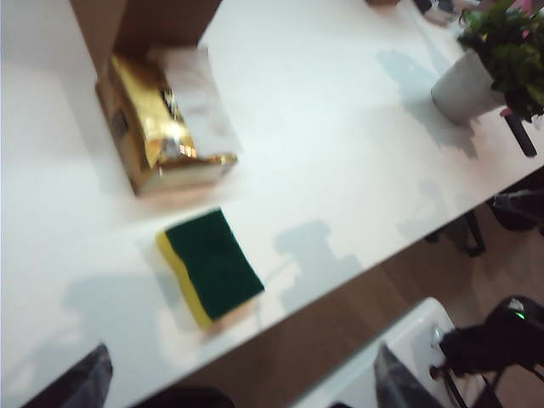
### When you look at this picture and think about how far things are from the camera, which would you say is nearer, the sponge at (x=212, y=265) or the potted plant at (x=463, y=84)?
the sponge

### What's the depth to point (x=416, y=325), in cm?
56.2 centimeters

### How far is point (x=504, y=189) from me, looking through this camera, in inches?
39.6 inches

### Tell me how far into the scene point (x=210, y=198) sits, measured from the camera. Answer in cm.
44.5 centimeters

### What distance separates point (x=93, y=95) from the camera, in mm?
416 millimeters

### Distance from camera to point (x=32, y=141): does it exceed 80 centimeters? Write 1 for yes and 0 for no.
0

